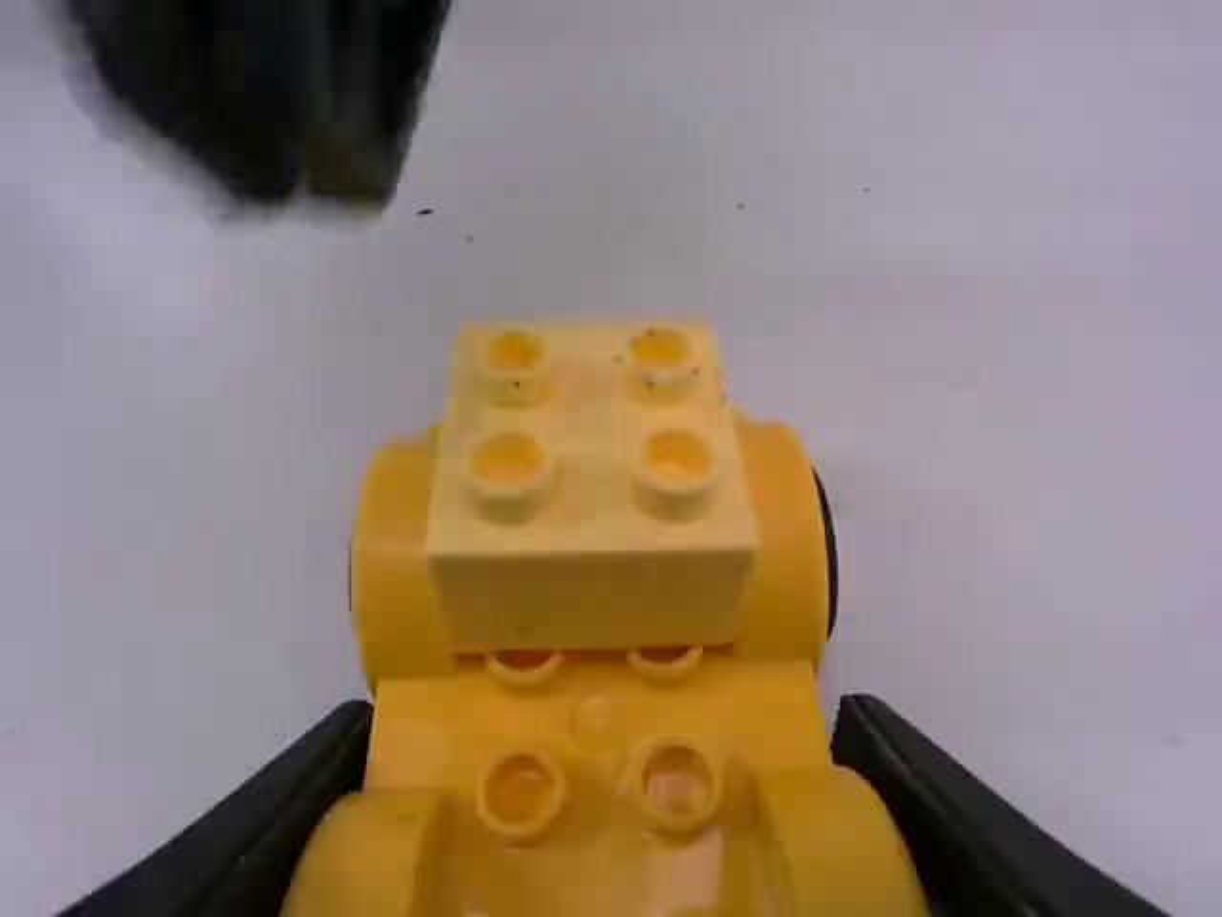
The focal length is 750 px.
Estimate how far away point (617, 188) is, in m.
0.179
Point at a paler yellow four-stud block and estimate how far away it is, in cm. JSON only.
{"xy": [589, 518], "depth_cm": 7.6}
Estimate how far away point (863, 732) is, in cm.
8.4
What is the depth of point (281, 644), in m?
0.111
